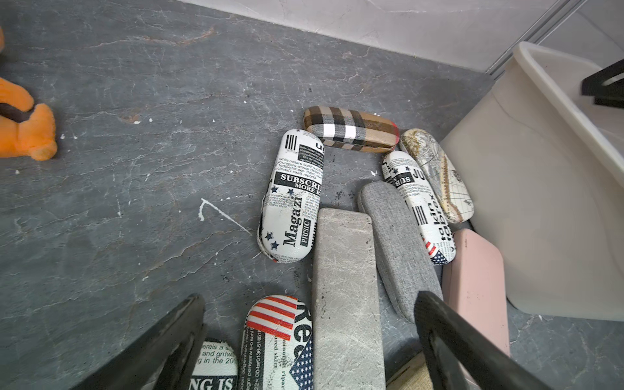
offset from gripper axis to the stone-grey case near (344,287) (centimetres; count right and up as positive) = 3.4, -9.4
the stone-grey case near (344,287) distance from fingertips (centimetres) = 13.4
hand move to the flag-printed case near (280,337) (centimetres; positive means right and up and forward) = -2.5, -9.9, 4.6
